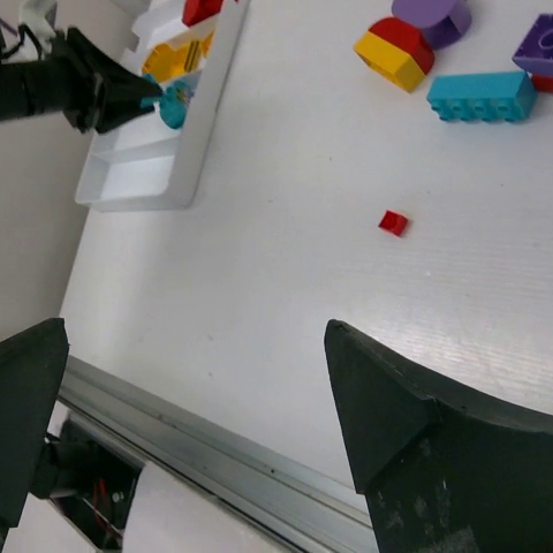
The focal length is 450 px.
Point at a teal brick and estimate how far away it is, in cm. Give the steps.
Pixel: (484, 97)
Endpoints: (482, 74), (482, 120)
Size in the image = 120 - 74 = 46 px
Real size ≈ 3.3 cm
Depth = focal length * real size / size in the image = 450 * 3.3 / 46 = 32.3 cm
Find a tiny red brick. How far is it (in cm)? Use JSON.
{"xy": [394, 224], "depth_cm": 36.0}
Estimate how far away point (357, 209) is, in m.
0.401
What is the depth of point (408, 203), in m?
0.367
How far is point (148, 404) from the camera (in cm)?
54.7
